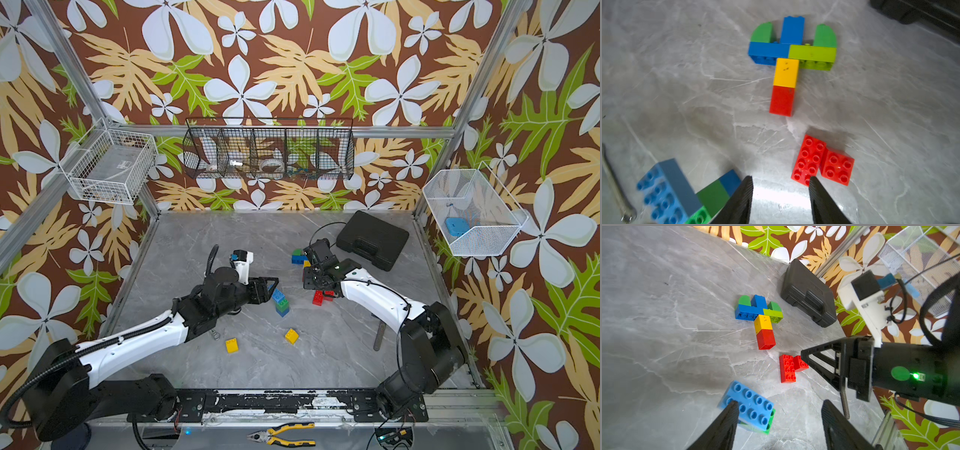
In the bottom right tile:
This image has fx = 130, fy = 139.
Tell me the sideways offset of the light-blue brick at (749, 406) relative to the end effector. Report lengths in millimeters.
Best guess: 38 mm to the left.
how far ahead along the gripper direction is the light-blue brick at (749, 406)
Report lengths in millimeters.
39 mm ahead.
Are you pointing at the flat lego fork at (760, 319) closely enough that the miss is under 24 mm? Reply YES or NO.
NO
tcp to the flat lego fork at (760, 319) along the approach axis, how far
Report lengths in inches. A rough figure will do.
9 in from the fingertips.
